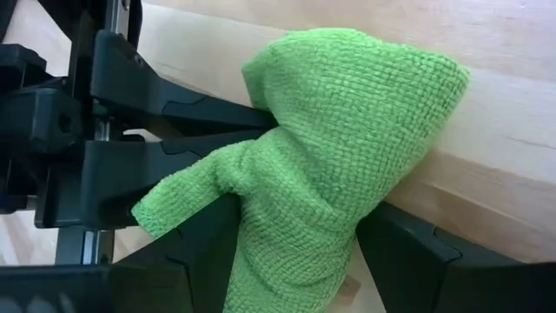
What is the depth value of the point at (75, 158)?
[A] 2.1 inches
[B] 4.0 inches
[B] 4.0 inches
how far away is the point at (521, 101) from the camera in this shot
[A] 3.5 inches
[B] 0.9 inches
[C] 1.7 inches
[A] 3.5 inches
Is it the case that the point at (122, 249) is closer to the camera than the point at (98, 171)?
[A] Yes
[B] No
[B] No
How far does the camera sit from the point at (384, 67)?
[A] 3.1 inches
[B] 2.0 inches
[A] 3.1 inches
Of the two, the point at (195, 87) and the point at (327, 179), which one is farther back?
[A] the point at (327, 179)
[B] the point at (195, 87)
[B] the point at (195, 87)
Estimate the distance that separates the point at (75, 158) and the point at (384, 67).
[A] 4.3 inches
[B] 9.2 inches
[A] 4.3 inches
